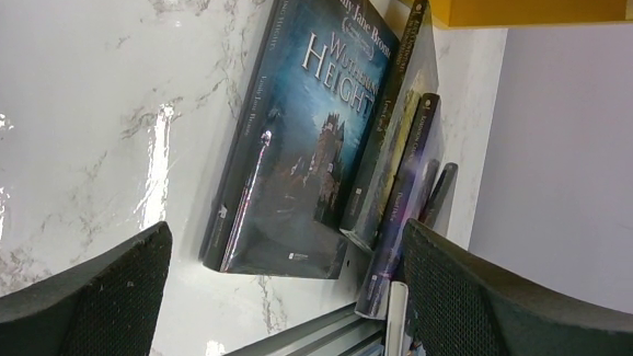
[request] Where is the book at (330, 46) left-right relative to the gripper fingers, and how far?
a: 31 mm right b: 31 mm left
[reply] a
[request] how far forward must the claw go to be level with the book at (330, 46)
a: 80 mm b: 172 mm
[reply] b
